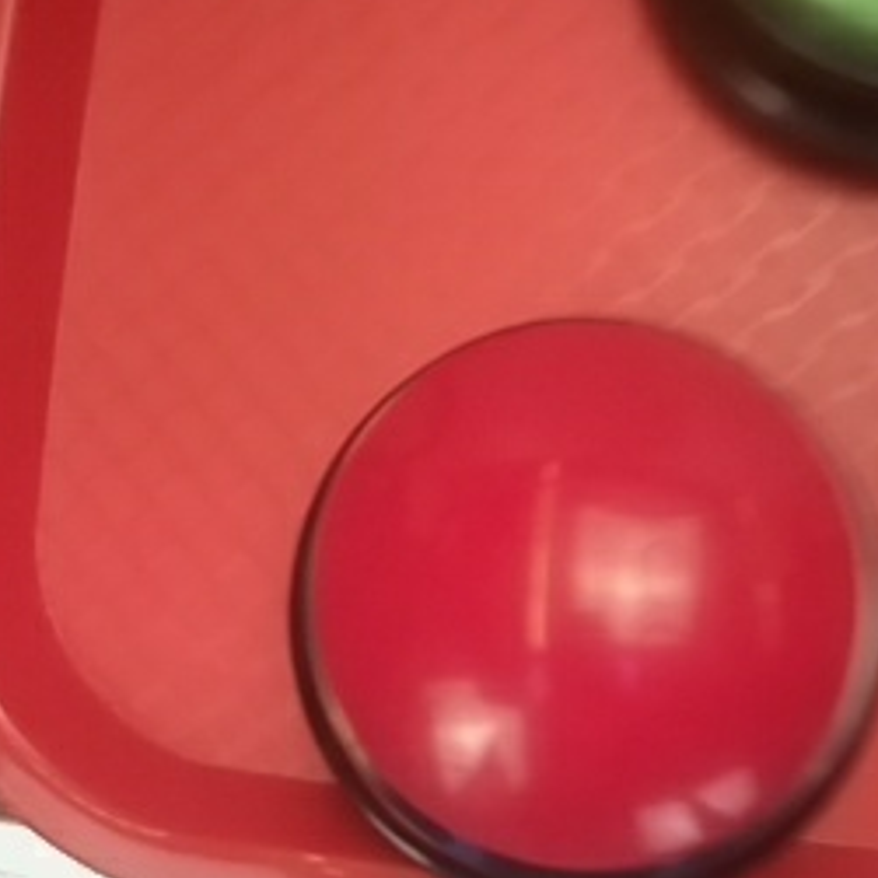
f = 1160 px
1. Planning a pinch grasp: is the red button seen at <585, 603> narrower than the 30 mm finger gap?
Nope.
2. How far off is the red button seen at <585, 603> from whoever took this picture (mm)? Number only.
141
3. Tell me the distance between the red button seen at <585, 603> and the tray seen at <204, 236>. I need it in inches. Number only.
3.6
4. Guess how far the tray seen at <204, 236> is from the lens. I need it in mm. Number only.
182
